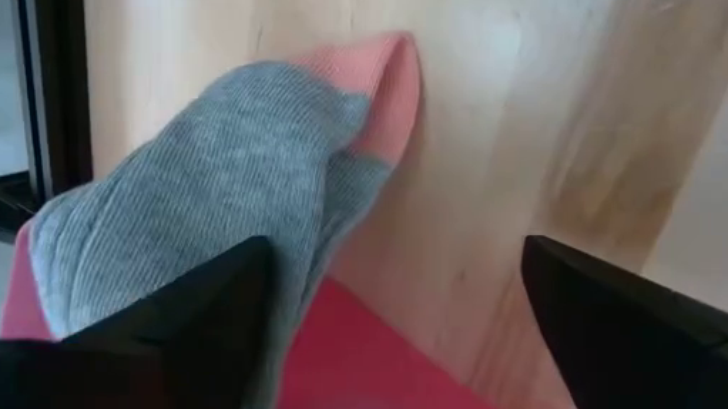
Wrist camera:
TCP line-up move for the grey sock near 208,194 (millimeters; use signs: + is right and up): [-44, 17]
